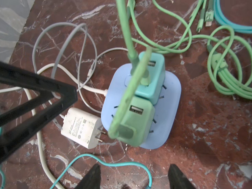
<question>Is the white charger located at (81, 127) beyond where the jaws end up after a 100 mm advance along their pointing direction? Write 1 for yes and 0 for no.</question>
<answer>0</answer>
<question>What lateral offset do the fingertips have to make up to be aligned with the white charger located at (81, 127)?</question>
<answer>3.1 in to the left, roughly.</answer>
